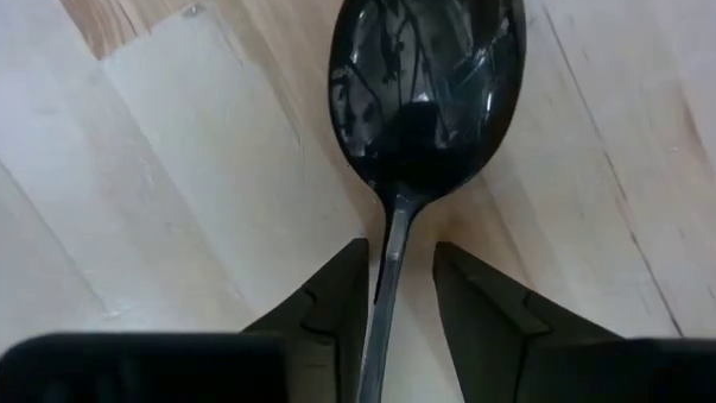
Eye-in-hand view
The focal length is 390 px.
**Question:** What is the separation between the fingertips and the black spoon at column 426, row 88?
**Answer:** I'd put it at 5.0 centimeters.

